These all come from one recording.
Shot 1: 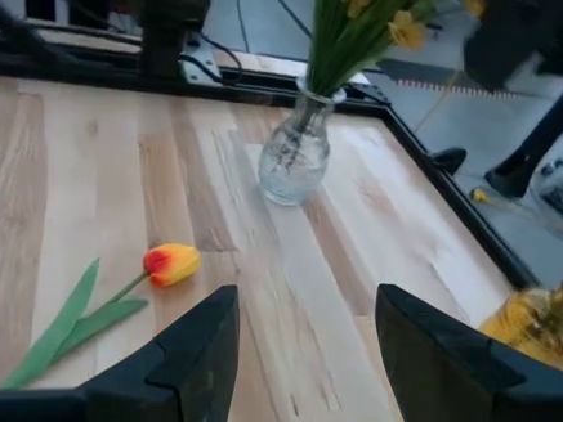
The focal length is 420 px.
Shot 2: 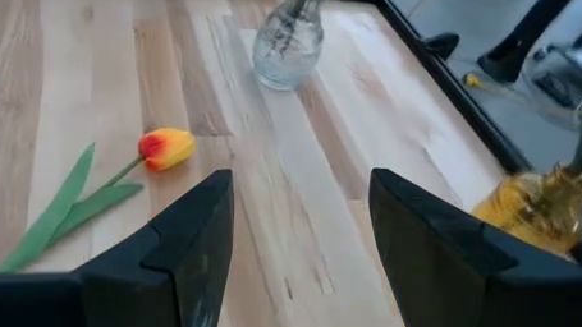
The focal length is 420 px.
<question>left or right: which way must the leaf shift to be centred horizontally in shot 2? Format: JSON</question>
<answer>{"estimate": "right"}</answer>
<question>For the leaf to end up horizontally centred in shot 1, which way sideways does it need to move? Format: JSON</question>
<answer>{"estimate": "right"}</answer>
